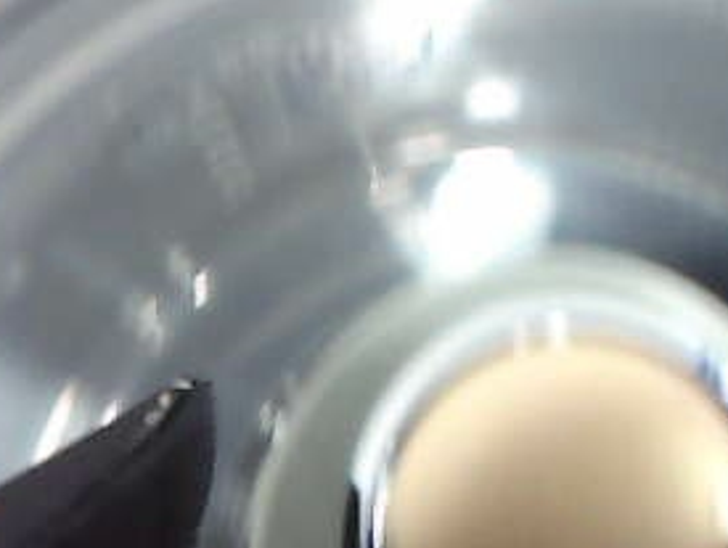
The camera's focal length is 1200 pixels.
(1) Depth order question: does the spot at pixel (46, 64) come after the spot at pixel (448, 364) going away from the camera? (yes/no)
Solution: Yes
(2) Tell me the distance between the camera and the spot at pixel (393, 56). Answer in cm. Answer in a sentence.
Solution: The spot at pixel (393, 56) sits 22.6 cm from the camera.
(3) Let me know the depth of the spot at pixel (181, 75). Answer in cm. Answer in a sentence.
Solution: The picture puts the spot at pixel (181, 75) at a depth of 21.4 cm.
